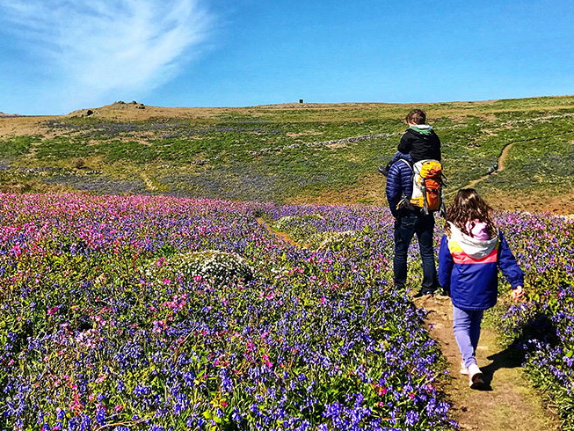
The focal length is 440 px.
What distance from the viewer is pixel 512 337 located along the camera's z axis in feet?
22.6

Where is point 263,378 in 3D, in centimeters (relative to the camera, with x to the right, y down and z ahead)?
(-25, 159, 447)

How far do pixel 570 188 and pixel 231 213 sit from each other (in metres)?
24.0

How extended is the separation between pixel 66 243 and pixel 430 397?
698 centimetres

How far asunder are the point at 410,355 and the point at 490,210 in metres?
2.12

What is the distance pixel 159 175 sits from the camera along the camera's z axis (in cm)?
3627

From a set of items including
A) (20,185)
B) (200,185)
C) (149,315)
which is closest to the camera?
(149,315)

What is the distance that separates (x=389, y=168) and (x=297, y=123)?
59338 mm

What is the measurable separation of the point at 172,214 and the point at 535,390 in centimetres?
973

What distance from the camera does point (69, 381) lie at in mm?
4154

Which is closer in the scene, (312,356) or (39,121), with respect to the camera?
(312,356)

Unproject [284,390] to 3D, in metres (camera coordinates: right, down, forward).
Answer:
(-0.04, 1.65, 4.39)

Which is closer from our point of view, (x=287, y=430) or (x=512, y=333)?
(x=287, y=430)

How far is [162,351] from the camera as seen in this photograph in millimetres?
4939

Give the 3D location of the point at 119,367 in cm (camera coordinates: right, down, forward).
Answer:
(-175, 156, 458)

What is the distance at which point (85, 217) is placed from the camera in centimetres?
1080

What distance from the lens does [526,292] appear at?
24.9 feet

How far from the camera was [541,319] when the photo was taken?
6420mm

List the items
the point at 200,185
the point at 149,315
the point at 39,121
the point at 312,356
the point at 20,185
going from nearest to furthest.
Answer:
the point at 312,356 → the point at 149,315 → the point at 20,185 → the point at 200,185 → the point at 39,121

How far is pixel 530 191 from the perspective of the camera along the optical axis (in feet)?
94.2

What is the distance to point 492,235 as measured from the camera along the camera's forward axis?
215 inches

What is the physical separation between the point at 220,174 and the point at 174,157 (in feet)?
29.6

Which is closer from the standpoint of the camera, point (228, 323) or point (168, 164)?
point (228, 323)
